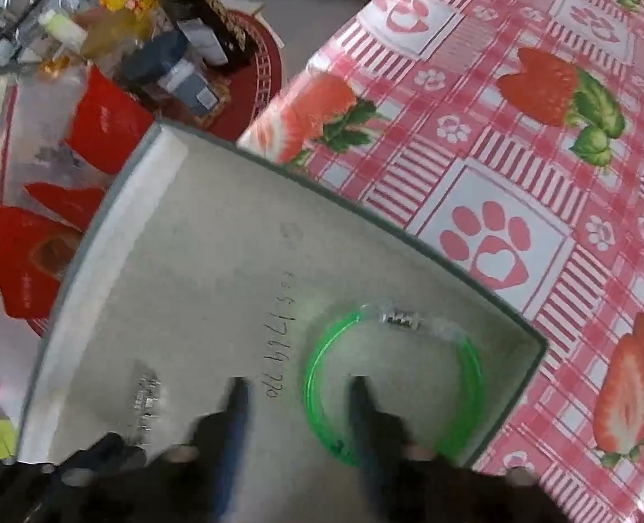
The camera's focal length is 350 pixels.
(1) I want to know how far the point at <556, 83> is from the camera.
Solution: ~0.165 m
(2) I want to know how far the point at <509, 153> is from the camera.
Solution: ~0.164 m
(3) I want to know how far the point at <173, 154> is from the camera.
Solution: ~0.183 m
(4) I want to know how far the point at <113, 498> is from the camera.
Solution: ~0.056 m
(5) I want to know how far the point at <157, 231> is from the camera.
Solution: ~0.189 m
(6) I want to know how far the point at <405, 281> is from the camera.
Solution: ~0.146 m
